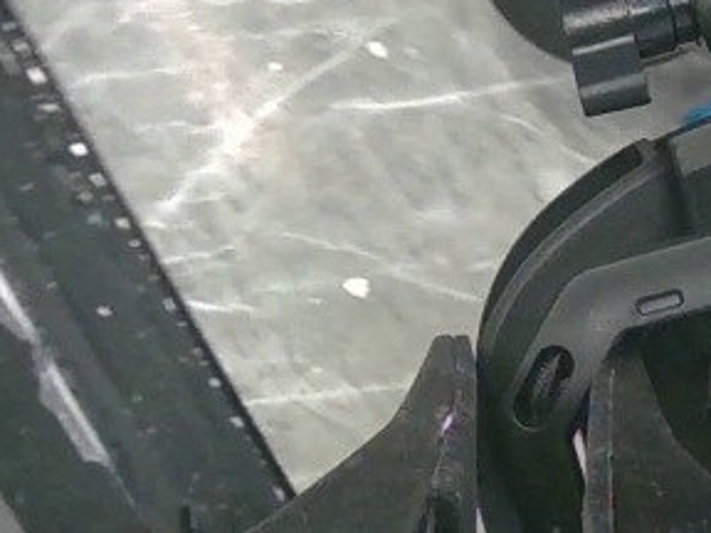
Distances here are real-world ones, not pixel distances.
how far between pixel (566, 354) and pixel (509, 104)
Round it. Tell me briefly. About 35 cm, straight-line.
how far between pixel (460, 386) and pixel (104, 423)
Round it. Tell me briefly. About 42 cm, straight-line.
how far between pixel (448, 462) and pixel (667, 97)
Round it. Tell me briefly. About 38 cm, straight-line.
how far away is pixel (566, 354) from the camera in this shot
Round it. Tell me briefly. The camera is 13 cm from pixel (566, 354).
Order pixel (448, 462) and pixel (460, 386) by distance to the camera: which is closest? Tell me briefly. Going with pixel (448, 462).
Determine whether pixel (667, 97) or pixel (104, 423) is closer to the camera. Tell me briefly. The nearer one is pixel (667, 97).
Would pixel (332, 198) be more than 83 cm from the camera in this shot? no
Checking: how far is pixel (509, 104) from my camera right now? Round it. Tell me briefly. Approximately 47 cm.
